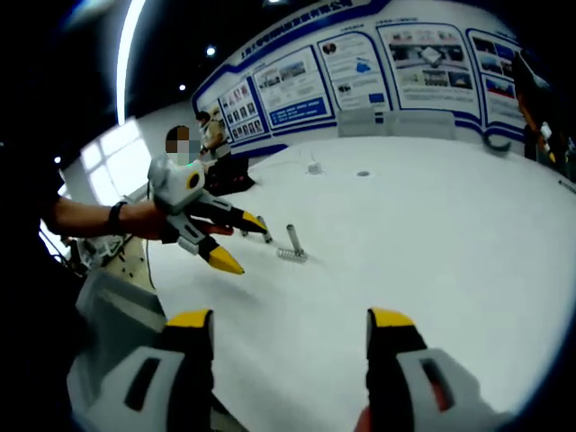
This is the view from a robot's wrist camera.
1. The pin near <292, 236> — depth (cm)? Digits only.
29.7
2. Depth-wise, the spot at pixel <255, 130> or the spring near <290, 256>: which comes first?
spring near <290, 256>
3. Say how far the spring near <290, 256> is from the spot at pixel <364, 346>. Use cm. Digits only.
19.3
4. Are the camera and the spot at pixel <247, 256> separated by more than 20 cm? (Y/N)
Y
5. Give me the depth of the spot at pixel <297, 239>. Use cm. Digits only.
30.3
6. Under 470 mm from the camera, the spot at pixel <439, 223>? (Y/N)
Y
